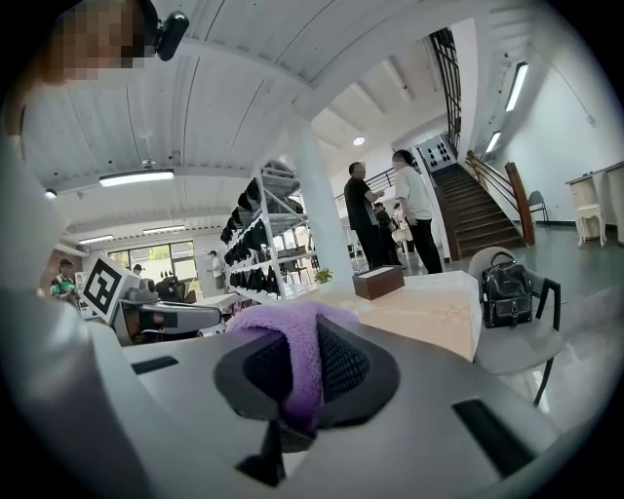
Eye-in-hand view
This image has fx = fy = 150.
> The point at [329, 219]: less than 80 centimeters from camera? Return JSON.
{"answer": false}
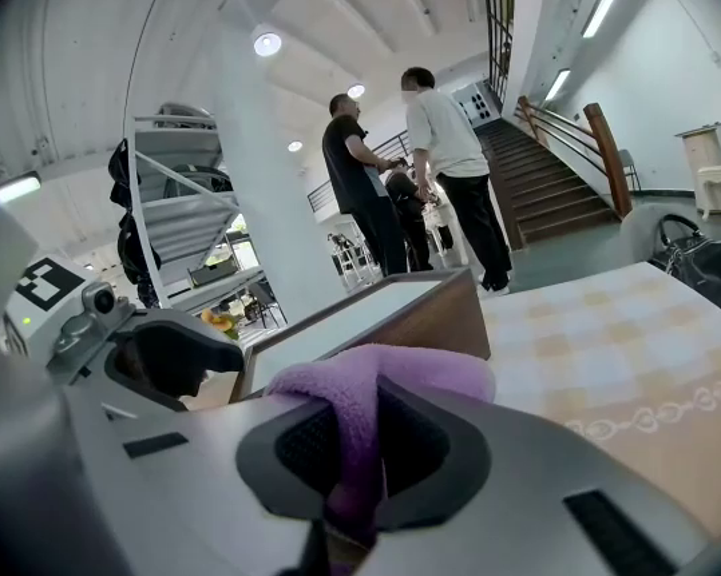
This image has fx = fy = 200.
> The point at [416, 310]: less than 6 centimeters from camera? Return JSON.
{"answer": false}
